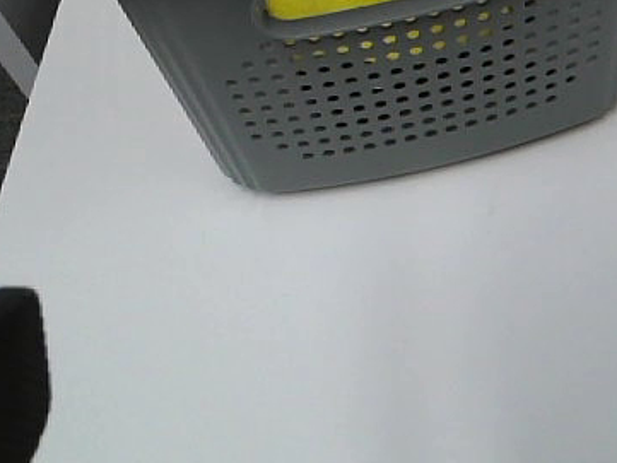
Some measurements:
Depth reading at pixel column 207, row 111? 36.7 centimeters
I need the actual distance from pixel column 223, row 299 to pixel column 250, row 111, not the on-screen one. 10.0 centimeters
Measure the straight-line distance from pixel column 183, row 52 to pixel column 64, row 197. 17.7 centimeters
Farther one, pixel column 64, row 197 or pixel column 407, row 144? pixel column 64, row 197
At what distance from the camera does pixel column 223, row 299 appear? 41.8 centimeters
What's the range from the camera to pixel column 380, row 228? 41.5 centimeters
